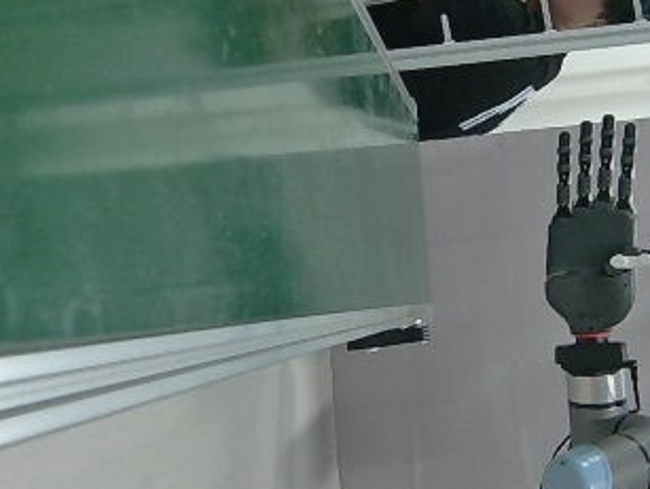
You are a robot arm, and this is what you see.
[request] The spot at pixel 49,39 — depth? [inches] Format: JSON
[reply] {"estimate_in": 9.8}
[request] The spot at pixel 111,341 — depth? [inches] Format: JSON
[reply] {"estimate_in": 10.8}
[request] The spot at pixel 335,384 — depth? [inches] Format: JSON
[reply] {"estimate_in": 63.7}
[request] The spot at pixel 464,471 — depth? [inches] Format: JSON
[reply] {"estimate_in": 61.5}
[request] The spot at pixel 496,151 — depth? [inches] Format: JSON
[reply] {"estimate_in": 63.2}
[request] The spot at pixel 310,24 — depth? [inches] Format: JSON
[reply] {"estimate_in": 24.5}
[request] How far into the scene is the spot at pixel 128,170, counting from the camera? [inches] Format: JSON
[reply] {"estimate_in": 11.6}
